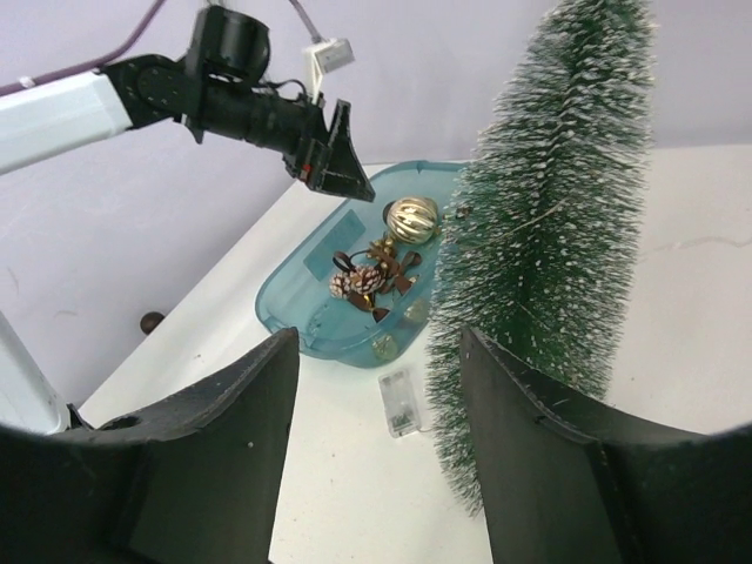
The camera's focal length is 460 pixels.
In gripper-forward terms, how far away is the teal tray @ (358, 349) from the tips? The teal tray @ (358, 349) is 0.190 m ahead.
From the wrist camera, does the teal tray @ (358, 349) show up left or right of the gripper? That's left.
